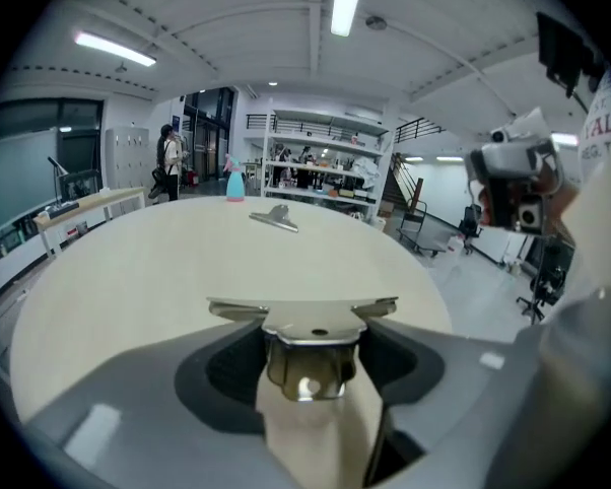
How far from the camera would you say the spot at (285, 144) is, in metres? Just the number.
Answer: 2.312
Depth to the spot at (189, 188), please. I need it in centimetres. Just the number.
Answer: 363.4
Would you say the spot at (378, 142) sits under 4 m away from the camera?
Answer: Yes
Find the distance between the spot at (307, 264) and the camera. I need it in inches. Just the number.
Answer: 10.7
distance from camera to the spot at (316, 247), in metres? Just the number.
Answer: 0.336
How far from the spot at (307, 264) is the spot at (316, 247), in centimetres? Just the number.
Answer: 7.4
